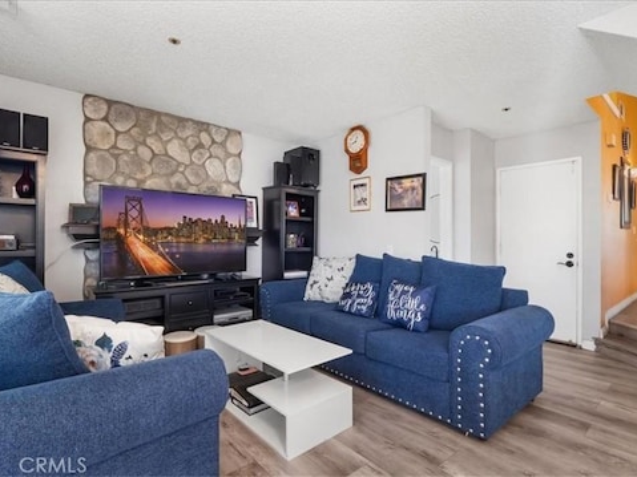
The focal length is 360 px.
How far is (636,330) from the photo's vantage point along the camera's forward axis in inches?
142

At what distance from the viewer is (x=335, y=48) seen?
2355 millimetres

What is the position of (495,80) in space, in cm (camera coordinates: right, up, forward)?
(137, 123, 284)

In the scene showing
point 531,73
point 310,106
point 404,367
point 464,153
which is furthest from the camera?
point 464,153

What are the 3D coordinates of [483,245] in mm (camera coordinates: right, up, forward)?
(1938, -78, 4296)

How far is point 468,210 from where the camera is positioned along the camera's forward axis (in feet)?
13.5

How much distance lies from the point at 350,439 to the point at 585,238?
335cm

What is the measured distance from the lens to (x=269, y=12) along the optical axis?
199cm

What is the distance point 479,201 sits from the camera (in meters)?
4.25

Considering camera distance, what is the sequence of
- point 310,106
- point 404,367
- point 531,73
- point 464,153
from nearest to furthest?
point 404,367, point 531,73, point 310,106, point 464,153

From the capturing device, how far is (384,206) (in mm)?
3780

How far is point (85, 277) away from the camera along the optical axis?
318 cm

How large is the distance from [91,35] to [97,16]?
241 millimetres

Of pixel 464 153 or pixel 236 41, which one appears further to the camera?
pixel 464 153

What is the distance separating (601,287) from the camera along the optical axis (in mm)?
3767

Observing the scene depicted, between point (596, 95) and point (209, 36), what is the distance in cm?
313

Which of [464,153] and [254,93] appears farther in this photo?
[464,153]

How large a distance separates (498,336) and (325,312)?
4.67ft

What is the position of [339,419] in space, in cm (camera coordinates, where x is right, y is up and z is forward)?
(12, -101, 203)

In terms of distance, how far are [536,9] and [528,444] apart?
2327mm

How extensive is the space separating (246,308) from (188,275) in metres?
0.73

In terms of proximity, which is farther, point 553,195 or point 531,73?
point 553,195

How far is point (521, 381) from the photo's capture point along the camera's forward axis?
2235 mm
